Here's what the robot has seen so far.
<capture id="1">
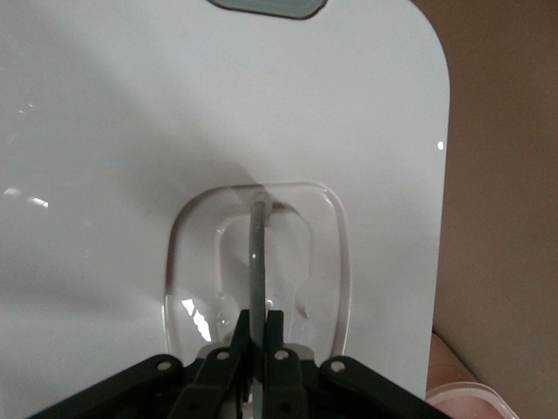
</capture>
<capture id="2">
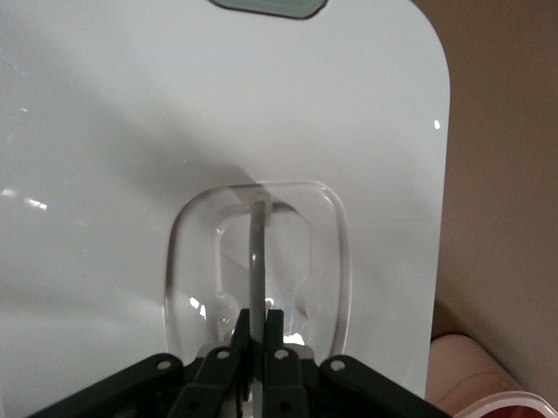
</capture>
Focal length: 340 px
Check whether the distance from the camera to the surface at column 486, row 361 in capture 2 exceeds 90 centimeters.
No

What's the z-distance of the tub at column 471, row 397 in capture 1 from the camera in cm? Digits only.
37

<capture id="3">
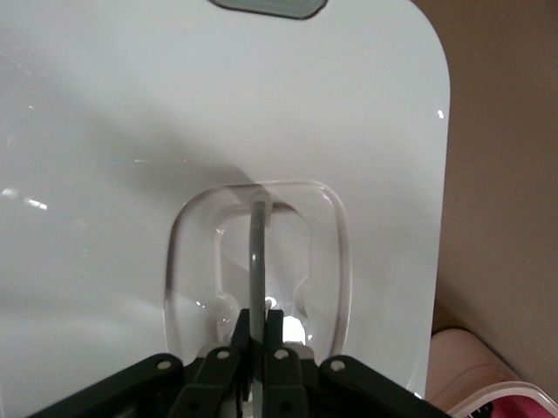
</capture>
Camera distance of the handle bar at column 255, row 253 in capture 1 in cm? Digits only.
15

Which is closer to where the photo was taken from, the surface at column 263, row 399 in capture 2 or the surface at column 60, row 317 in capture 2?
surface at column 263, row 399 in capture 2

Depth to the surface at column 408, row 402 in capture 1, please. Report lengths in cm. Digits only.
9

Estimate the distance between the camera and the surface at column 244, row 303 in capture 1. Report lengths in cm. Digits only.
16

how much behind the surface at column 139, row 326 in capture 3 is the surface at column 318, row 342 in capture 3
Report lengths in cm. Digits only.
3

